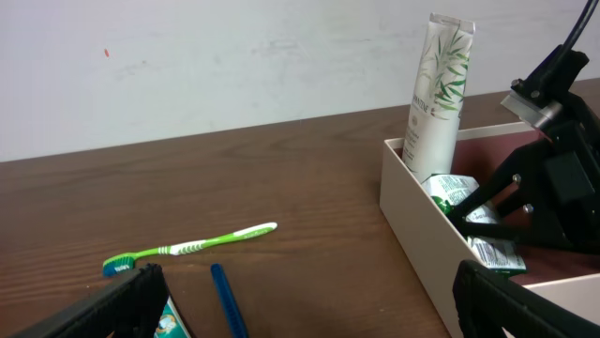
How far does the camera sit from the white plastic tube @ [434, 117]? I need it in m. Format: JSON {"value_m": 0.253}
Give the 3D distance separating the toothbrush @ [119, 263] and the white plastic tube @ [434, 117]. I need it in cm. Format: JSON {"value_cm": 33.7}
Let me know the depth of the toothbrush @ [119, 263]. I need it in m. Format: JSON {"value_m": 0.314}
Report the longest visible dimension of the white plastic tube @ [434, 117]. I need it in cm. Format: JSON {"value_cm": 13.7}
